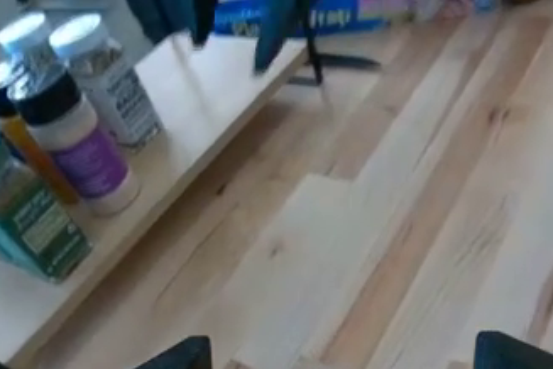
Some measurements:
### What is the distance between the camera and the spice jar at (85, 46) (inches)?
16.3

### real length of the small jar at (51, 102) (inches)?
4.4

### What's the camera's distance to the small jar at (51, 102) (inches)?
14.5

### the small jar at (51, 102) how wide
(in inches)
1.6

